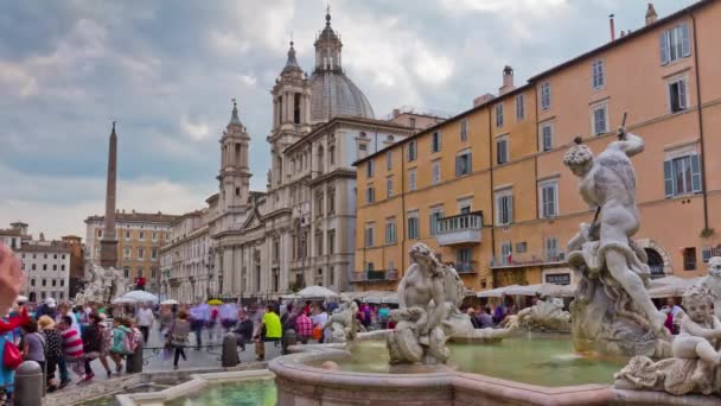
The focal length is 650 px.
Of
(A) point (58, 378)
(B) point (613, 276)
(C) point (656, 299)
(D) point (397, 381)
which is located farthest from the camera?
(C) point (656, 299)

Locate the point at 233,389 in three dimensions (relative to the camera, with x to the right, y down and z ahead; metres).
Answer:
(-1.98, 2.90, 10.11)

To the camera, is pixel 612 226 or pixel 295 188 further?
pixel 295 188

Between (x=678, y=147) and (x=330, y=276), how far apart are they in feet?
112

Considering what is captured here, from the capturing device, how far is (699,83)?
2419cm

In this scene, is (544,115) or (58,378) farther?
(544,115)

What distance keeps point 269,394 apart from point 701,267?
19.3 m

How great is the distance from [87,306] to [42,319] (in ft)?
47.1

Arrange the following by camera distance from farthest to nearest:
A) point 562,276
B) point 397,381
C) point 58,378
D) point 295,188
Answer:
1. point 295,188
2. point 562,276
3. point 58,378
4. point 397,381

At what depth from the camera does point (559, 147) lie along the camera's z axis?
30.5 meters

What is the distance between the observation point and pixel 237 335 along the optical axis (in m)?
15.8

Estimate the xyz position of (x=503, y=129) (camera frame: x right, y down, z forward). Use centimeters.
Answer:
(754, -385, 3434)

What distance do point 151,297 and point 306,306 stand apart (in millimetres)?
9891

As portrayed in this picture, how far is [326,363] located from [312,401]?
99 centimetres

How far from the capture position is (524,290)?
80.7 ft

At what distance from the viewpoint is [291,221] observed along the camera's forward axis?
6406 cm

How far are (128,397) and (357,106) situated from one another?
6498 cm

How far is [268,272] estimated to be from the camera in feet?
230

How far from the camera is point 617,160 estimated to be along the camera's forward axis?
7391mm

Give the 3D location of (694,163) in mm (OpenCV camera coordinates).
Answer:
(12374, -1473, 24141)

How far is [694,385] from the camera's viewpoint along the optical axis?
4.12 meters

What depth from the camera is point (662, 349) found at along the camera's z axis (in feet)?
20.9

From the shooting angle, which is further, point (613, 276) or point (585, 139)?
point (585, 139)
